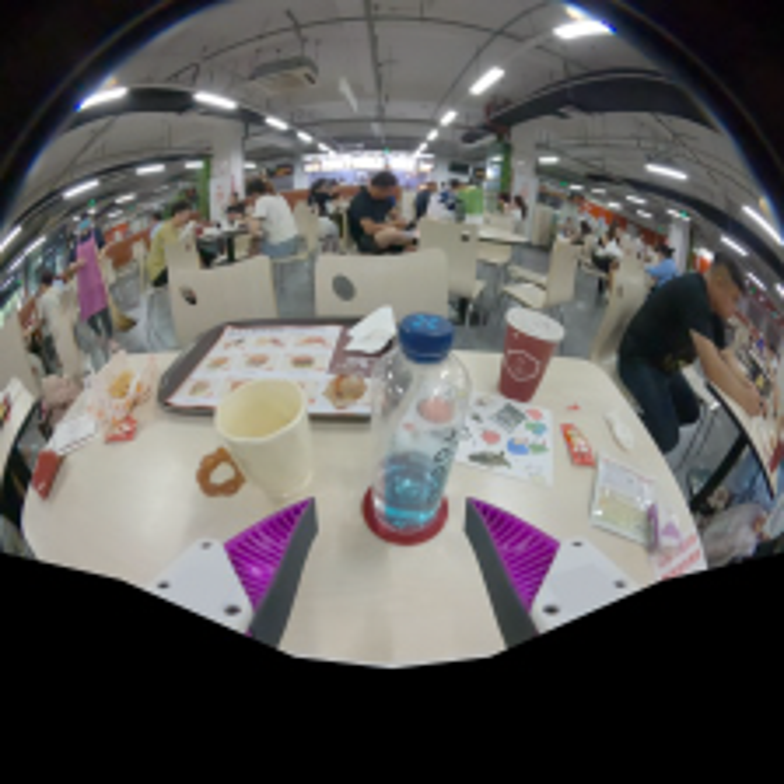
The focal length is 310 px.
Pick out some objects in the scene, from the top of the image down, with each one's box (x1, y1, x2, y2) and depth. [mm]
1. beige chair: [420, 217, 486, 326], 1526 mm
2. beige chair: [164, 238, 203, 273], 1604 mm
3. beige chair: [504, 242, 581, 322], 1592 mm
4. beige chair: [315, 248, 448, 318], 743 mm
5. beige chair: [168, 256, 276, 346], 714 mm
6. beige chair: [592, 266, 648, 410], 1055 mm
7. crumpled white napkin: [346, 304, 396, 354], 544 mm
8. red paper cup: [500, 308, 564, 402], 383 mm
9. brown serving tray: [158, 318, 396, 424], 493 mm
10. sticker sheet: [168, 326, 378, 416], 505 mm
11. cream cup: [214, 378, 312, 500], 319 mm
12. sticker sheet: [458, 396, 553, 486], 393 mm
13. crumpled white napkin: [606, 410, 634, 452], 421 mm
14. red sauce packet: [560, 424, 595, 466], 368 mm
15. brown ring: [196, 448, 245, 497], 333 mm
16. clear plastic packet: [592, 455, 658, 546], 293 mm

